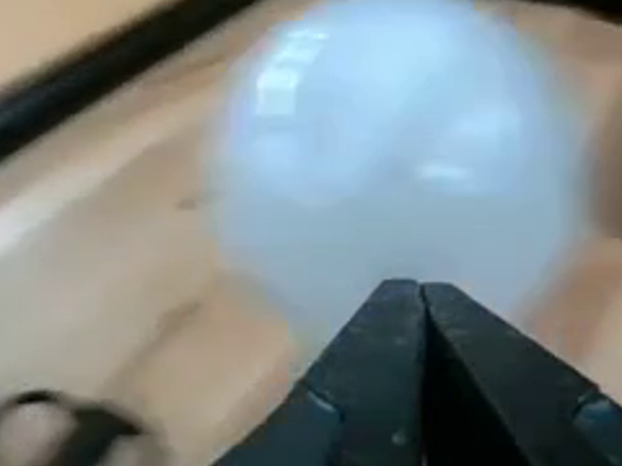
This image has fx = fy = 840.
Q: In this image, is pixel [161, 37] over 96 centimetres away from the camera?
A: No.
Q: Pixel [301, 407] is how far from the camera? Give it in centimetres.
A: Roughly 7.1 centimetres.
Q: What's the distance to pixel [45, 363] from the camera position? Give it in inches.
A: Roughly 11.3 inches.
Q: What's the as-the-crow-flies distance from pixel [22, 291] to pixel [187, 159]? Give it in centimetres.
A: Roughly 10.1 centimetres.
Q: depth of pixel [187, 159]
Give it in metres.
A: Roughly 0.384 metres.
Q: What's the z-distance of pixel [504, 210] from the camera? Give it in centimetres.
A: Roughly 13.5 centimetres.
